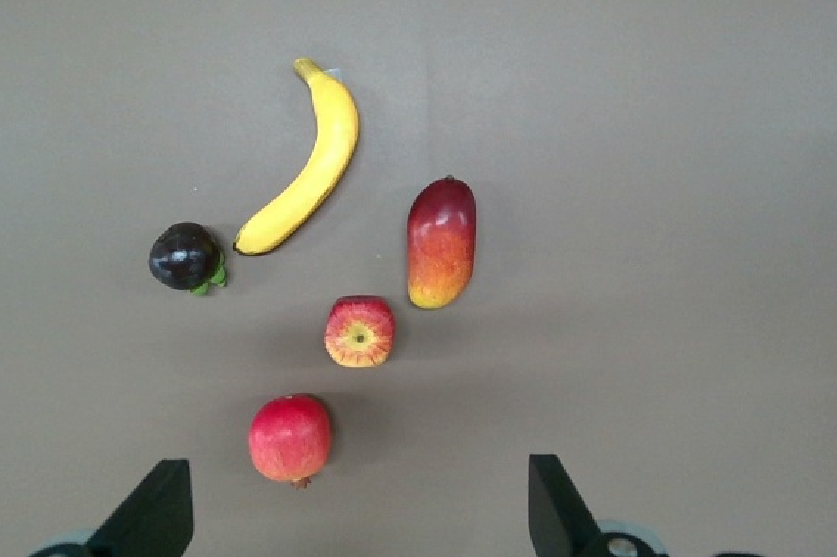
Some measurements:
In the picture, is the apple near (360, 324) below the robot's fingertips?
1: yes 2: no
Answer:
2
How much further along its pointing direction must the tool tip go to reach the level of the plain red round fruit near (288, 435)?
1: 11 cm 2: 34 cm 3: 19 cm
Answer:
2
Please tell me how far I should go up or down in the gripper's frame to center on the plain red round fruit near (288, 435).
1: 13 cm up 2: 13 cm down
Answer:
2
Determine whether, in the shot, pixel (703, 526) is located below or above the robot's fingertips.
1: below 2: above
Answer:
1
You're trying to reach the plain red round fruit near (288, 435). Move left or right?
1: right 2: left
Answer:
2
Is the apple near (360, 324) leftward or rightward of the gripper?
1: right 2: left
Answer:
2
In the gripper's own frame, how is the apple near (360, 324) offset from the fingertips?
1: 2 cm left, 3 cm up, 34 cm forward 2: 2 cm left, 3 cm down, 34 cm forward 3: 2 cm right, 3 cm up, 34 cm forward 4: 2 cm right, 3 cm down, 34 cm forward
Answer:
2
